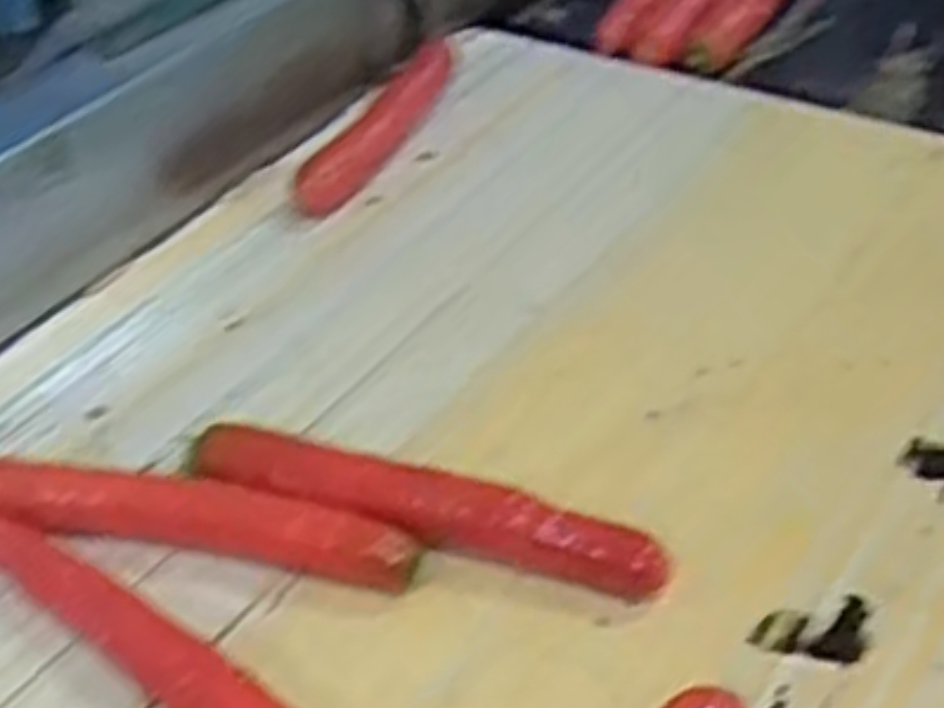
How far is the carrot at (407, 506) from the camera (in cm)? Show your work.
Edges: (193, 441), (668, 572)
Physical span ≈ 23.9 cm
Apparent span = sqrt((668 - 193)^2 + (572 - 441)^2) = 493 px
Focal length ≈ 1500 px
Depth = focal length * physical span / apparent span = 1500 * 23.9 / 493 = 72.7 cm
